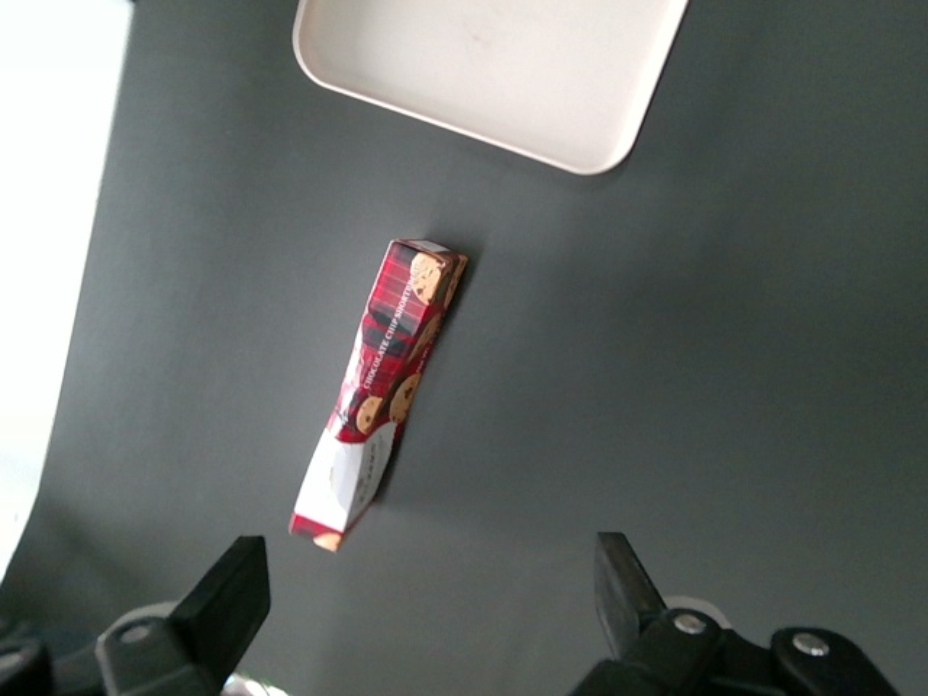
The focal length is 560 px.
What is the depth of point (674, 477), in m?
0.48
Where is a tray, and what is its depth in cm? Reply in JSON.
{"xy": [548, 80], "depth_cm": 42.6}
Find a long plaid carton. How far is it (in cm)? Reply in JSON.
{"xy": [416, 282], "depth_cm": 39.4}
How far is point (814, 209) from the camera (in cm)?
42.4
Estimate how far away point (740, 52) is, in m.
0.41
